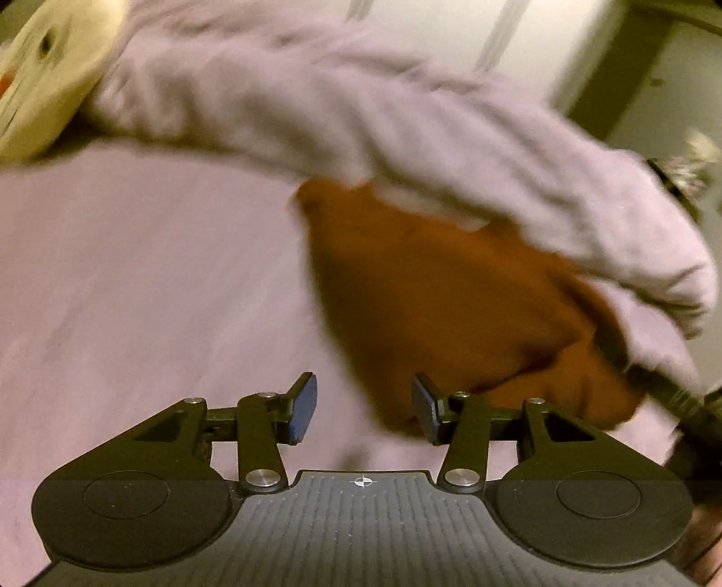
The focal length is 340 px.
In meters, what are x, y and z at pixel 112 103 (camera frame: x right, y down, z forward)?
(-0.329, -0.258, 0.297)

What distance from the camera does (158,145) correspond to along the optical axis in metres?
0.356

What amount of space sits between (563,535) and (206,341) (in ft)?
0.808

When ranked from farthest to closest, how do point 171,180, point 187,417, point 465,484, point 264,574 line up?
point 171,180
point 187,417
point 465,484
point 264,574

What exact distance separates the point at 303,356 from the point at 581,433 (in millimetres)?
207

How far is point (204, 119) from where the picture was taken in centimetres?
34.0

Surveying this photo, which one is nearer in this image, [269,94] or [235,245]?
[235,245]

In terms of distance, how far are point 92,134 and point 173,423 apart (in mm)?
506

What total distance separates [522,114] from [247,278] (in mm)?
433

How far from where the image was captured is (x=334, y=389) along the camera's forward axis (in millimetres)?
239

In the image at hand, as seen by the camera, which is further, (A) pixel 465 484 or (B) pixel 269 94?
(B) pixel 269 94

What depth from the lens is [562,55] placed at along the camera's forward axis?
134.8cm

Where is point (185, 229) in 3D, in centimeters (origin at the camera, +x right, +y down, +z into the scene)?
(-16.9, -6.6, 29.0)

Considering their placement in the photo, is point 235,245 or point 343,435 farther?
point 235,245

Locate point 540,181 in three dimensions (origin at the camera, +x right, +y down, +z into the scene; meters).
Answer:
(0.243, -0.157, 0.391)

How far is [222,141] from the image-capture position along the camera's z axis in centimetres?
36.0

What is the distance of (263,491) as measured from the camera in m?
0.057

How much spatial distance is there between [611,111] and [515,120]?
3105mm

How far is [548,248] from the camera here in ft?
1.342

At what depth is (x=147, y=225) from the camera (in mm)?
279

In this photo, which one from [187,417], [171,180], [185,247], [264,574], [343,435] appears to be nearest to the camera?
[264,574]

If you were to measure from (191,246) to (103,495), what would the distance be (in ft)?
0.898

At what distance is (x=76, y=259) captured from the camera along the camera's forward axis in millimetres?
230
